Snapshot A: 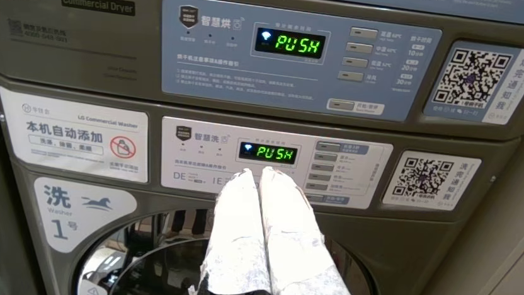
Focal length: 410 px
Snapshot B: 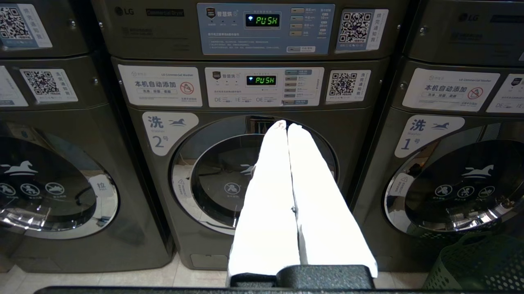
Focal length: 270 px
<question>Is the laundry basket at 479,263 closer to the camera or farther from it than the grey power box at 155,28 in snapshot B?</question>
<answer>farther</answer>
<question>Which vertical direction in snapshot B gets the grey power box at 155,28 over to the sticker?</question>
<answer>down</answer>
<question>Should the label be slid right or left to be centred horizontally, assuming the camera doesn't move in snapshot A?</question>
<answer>right</answer>
